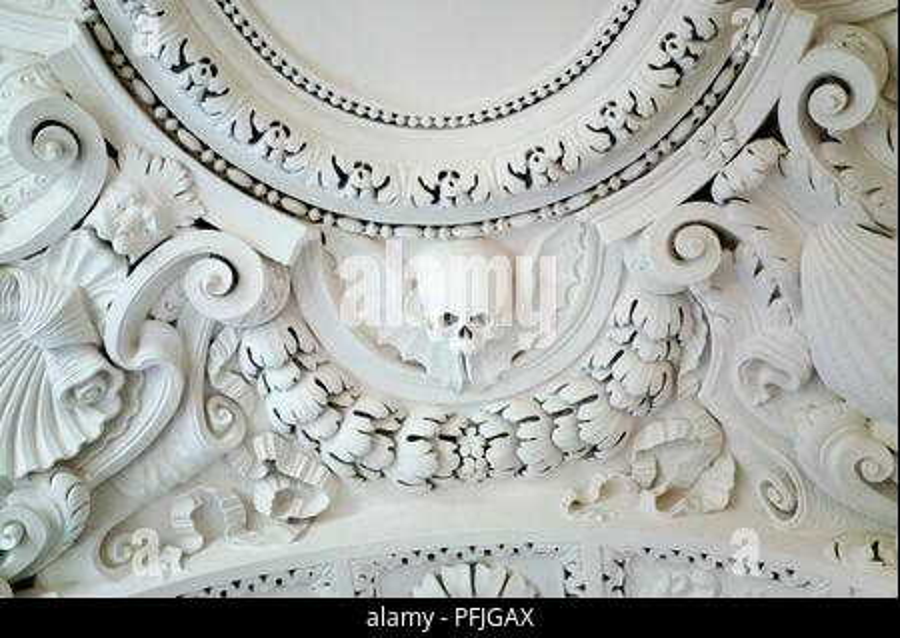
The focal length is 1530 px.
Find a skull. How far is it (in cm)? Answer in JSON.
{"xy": [465, 293], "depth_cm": 279.7}
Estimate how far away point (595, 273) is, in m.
2.832
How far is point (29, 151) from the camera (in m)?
2.702
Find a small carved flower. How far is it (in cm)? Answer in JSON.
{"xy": [145, 205], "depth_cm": 275.7}
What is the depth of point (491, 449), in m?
2.867
